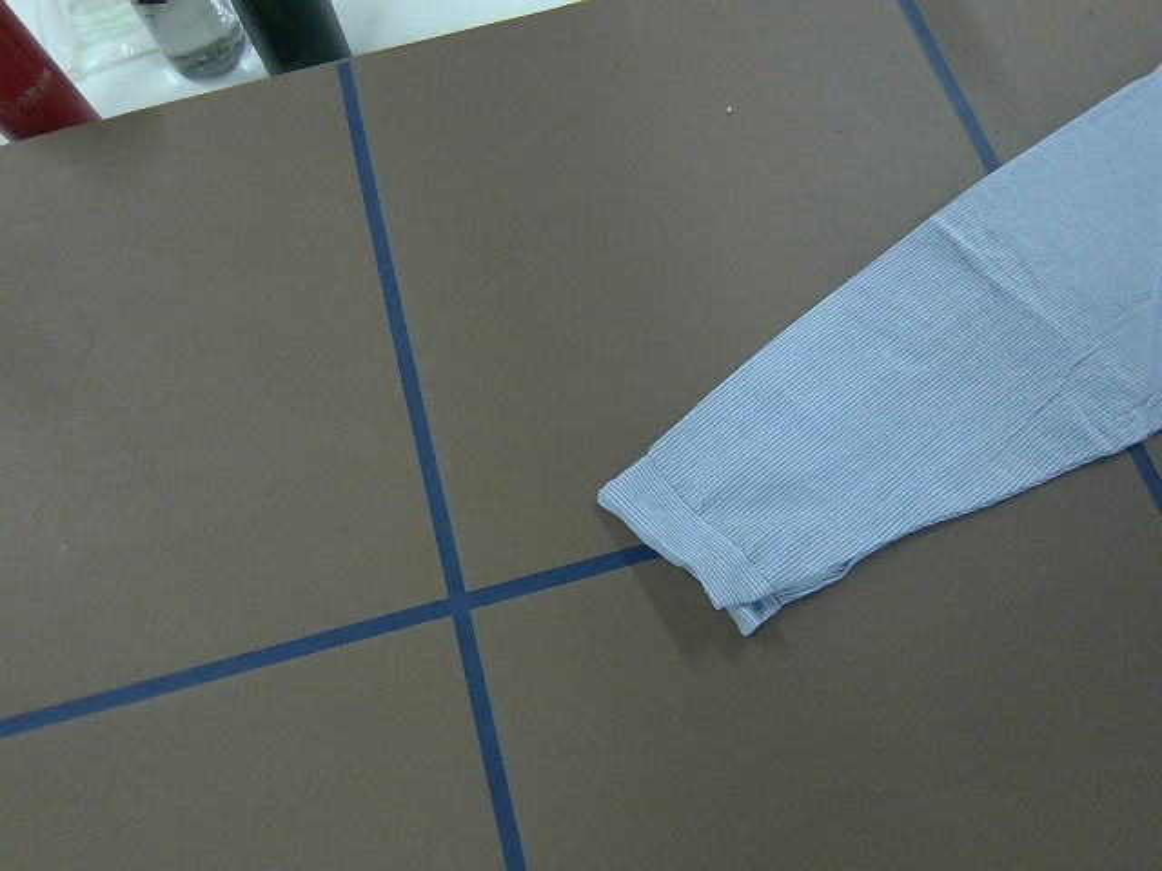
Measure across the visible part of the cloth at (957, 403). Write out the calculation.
True size ≈ 16.2 cm
Opposite edges: (868, 266), (1015, 492)
Apparent size = sqrt((1015 - 868)^2 + (492 - 266)^2) = 270 px
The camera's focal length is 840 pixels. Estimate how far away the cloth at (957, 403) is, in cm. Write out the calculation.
Distance from the camera = focal length * true size / apparent size = 840 * 16.2 / 270 = 50.4 cm
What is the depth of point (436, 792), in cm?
44.2
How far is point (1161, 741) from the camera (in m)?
0.437
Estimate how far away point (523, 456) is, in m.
0.500
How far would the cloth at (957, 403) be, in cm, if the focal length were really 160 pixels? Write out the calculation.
Distance from the camera = focal length * true size / apparent size = 160 * 16.2 / 270 = 9.6 cm
